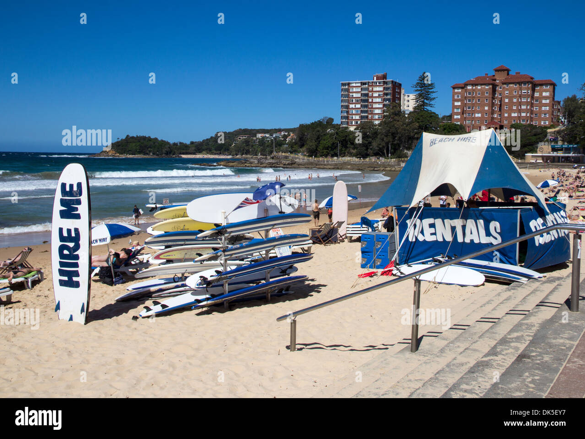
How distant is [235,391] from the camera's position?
487 cm

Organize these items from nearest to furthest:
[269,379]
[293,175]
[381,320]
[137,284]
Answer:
[269,379], [381,320], [137,284], [293,175]

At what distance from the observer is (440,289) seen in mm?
8992

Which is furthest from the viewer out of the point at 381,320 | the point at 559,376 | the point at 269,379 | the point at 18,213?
the point at 18,213

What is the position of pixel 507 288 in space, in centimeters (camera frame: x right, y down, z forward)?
(397, 128, 796)

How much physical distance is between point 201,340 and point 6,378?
2534 mm

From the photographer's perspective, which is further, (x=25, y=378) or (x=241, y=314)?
(x=241, y=314)

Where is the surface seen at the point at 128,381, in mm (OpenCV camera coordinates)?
(-1995, 1975, 5229)

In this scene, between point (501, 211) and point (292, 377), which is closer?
point (292, 377)

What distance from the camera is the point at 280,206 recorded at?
10608mm

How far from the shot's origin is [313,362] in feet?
18.2

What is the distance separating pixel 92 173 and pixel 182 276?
62.9 metres

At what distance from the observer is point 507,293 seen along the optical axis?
7.63 metres

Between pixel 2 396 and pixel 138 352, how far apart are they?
5.65 ft

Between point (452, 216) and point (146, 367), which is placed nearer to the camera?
point (146, 367)

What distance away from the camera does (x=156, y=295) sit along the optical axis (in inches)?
374

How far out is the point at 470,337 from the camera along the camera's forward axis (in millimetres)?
5363

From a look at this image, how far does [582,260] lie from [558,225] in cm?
774

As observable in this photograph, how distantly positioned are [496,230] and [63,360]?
29.6ft

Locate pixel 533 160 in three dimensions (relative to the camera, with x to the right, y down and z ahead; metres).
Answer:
(42.63, -10.42, 76.21)

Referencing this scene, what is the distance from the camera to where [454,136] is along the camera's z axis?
10887mm

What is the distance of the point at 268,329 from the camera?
7.10 m

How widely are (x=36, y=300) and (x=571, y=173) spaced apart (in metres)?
55.5
